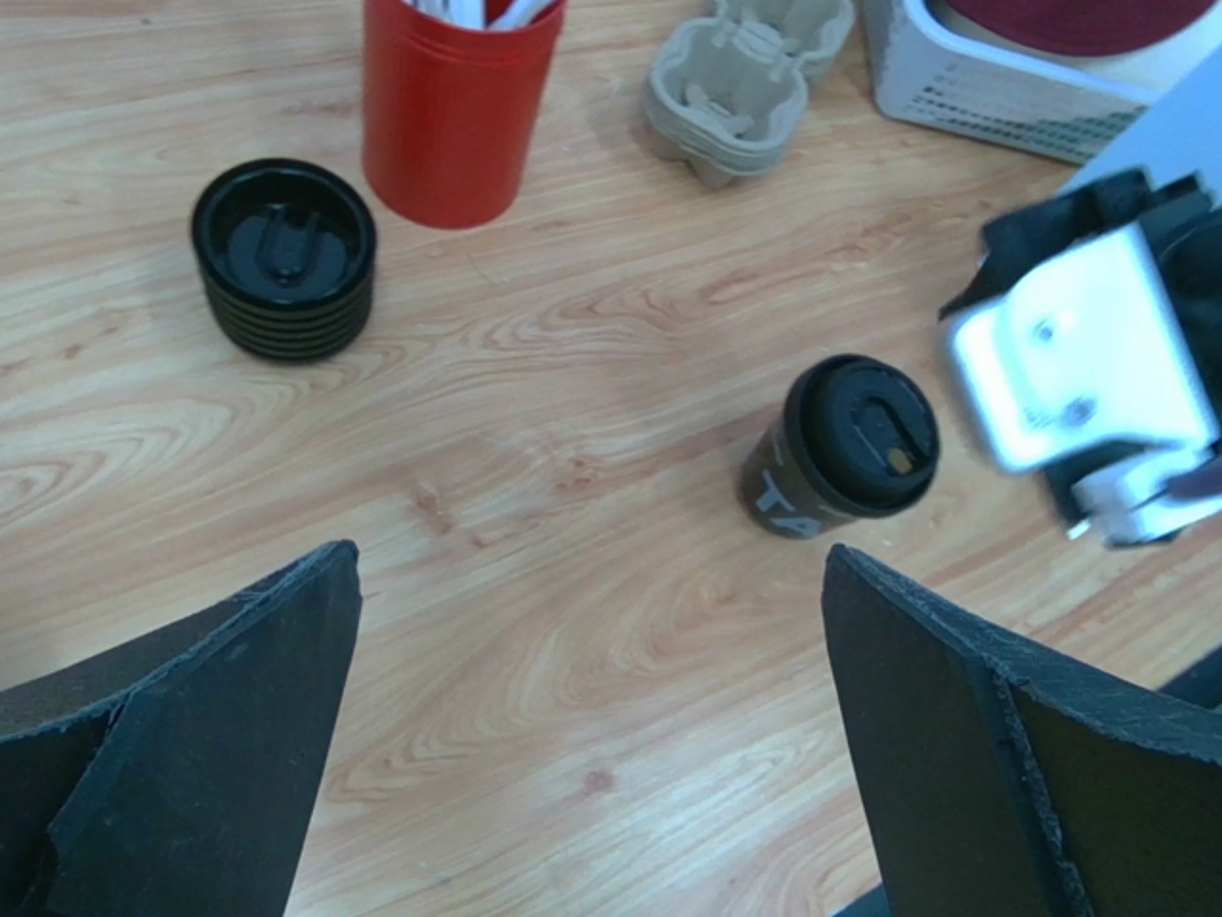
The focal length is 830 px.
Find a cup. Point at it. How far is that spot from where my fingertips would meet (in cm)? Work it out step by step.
Where the fingertips would meet: at (589, 568), depth ≈ 14.9 cm
Cup: at (455, 77), depth ≈ 42.0 cm
Ahead = object depth - fingertip depth = 42.0 - 14.9 = 27.1 cm
Right of the fingertips ≈ -7.1 cm
Down from the fingertips ≈ -21.7 cm
Straight-line distance = sqrt(ahead^2 + right^2 + down^2) = sqrt(27.1^2 + (-7.1)^2 + (-21.7)^2) = 35.4 cm
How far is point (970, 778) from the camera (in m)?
0.09
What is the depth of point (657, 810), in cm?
42.8
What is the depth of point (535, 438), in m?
0.49
